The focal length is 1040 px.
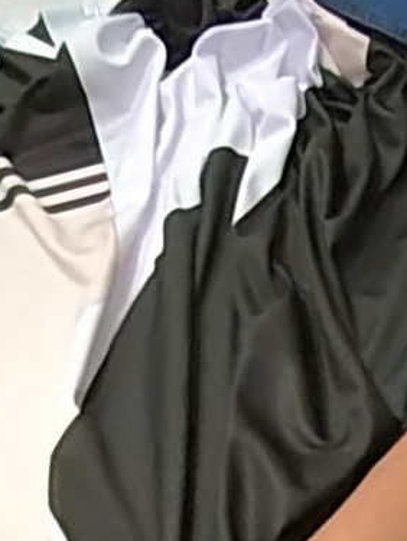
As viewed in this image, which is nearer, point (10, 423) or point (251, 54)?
point (10, 423)

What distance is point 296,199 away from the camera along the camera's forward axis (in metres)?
0.676

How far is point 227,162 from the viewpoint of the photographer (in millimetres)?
715

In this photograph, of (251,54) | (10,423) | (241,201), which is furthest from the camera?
(251,54)

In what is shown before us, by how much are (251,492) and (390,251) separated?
8.21 inches

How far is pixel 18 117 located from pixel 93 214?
0.378ft

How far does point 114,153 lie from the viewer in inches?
29.99

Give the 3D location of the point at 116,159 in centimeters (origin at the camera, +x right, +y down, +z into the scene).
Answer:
(-6.3, -8.1, 75.6)

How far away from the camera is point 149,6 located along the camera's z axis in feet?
2.631

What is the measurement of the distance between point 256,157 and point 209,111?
6.2 cm

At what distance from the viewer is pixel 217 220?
69.2 centimetres

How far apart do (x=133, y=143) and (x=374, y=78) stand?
182 mm

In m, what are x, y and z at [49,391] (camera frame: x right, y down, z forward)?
(-0.086, 0.067, 0.611)

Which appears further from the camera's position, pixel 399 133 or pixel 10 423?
pixel 399 133

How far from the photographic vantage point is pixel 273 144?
0.723 meters

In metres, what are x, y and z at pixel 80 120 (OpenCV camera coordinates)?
(-0.091, -0.112, 0.777)

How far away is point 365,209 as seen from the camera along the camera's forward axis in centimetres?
68.5

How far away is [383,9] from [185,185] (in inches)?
7.72

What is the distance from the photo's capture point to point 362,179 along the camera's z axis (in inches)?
27.20

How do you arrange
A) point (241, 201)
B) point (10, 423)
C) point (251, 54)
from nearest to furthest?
point (10, 423), point (241, 201), point (251, 54)

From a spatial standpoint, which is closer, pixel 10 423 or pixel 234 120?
pixel 10 423

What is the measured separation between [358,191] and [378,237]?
3.4 centimetres

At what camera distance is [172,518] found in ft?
1.969
